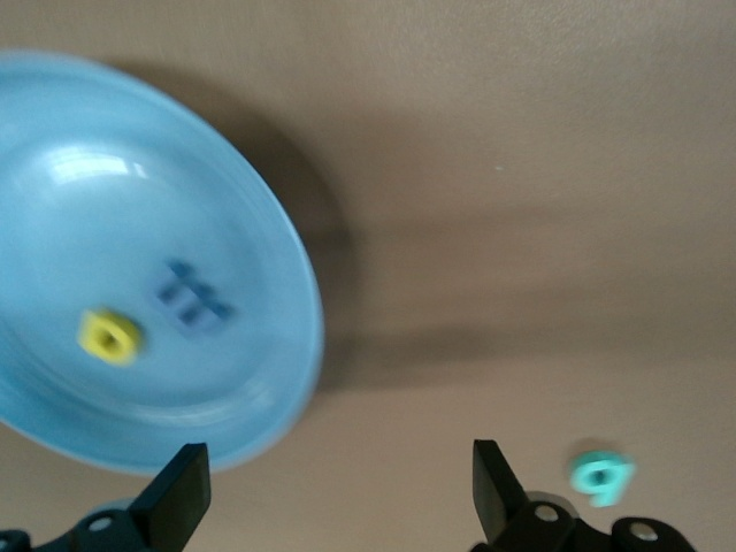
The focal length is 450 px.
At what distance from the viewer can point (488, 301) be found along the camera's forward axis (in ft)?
0.664

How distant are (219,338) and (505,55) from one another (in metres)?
0.176

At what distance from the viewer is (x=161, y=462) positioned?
236 mm

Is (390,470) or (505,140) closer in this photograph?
(505,140)

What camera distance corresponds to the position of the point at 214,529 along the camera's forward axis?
288 millimetres

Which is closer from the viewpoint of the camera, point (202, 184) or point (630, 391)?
point (202, 184)

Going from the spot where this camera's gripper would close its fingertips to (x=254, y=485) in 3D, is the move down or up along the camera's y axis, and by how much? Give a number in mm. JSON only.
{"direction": "down", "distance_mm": 61}

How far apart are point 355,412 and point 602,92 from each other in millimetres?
183

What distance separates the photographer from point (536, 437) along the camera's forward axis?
0.762 feet

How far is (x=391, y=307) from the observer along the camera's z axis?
208mm

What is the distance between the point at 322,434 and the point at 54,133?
188 millimetres

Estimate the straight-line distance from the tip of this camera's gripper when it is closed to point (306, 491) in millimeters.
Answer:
123

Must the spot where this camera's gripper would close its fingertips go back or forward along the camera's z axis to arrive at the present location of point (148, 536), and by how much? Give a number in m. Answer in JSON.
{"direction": "back", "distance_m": 0.056}

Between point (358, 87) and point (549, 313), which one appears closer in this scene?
point (358, 87)

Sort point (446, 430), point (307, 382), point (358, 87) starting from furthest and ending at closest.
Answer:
point (446, 430)
point (307, 382)
point (358, 87)

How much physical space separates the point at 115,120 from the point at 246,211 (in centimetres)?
6.1

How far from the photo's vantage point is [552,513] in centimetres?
10.2

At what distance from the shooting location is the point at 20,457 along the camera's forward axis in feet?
0.908

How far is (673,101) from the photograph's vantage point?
0.533 ft

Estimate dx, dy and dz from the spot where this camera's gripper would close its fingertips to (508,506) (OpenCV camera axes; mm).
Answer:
(45, -5, -51)

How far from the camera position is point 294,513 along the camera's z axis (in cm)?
27.4

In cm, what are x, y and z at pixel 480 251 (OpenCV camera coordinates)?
(4.7, -1.3, 19.3)

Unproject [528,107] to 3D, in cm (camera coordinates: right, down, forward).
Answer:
(5.9, -6.6, 16.8)

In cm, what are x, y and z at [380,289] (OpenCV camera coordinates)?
(0.4, 0.4, 20.5)

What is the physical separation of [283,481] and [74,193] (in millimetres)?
189

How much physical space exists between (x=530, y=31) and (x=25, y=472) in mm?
370

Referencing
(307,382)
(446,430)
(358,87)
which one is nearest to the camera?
(358,87)
